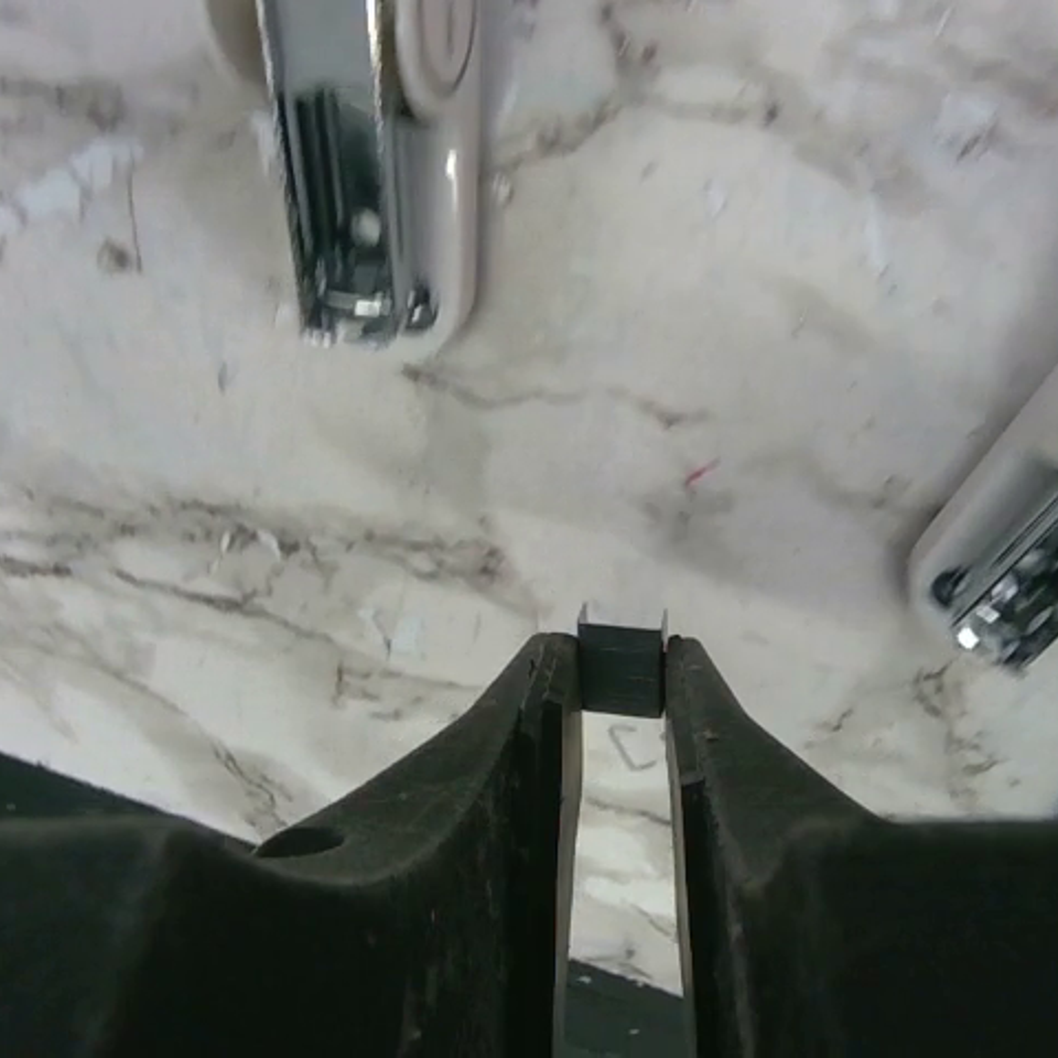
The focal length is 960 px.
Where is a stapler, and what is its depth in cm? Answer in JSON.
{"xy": [373, 60], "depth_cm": 11.5}
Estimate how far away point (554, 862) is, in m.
0.109
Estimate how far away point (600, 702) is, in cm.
15.5
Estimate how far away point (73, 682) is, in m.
0.219
